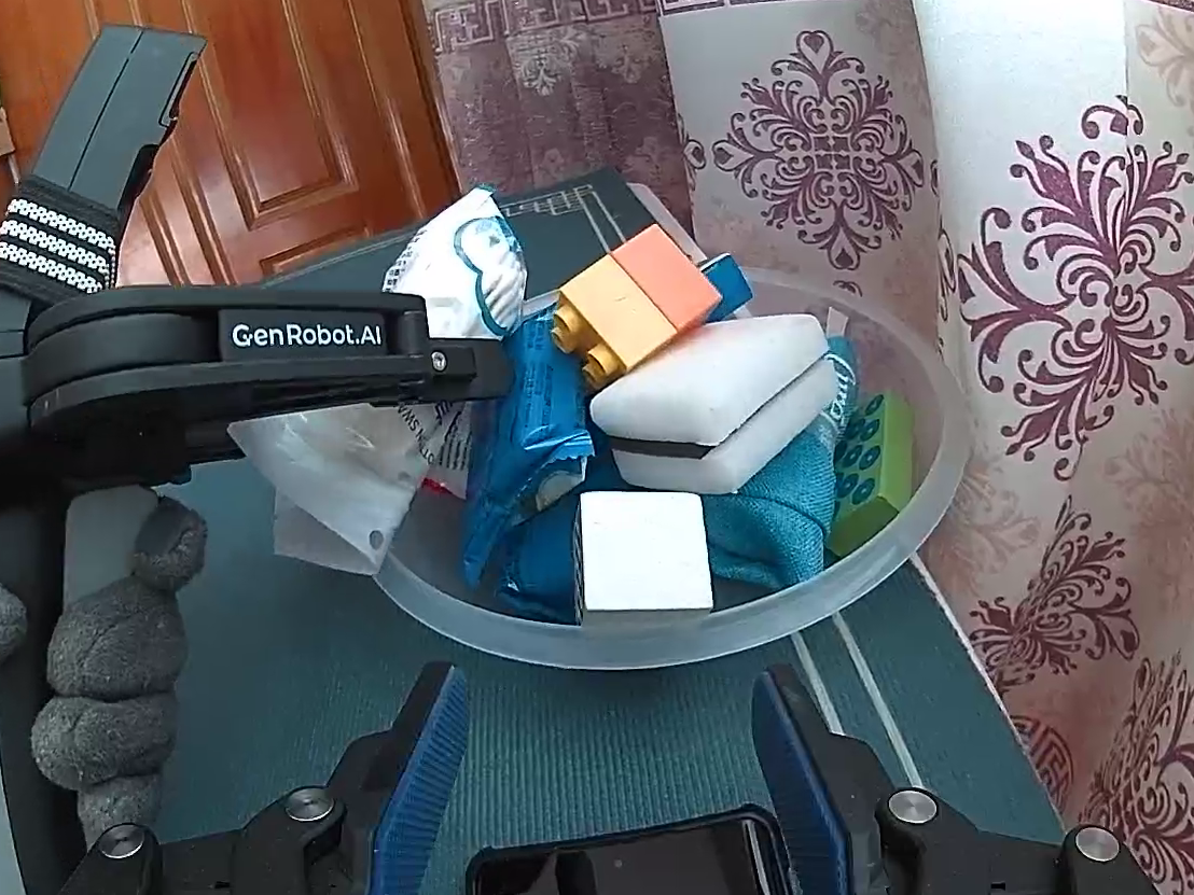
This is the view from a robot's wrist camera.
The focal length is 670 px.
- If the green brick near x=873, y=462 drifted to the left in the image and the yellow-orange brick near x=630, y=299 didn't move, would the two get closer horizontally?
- yes
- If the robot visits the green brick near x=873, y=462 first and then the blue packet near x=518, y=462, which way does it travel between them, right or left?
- left
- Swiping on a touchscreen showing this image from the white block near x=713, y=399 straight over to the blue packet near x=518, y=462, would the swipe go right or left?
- left
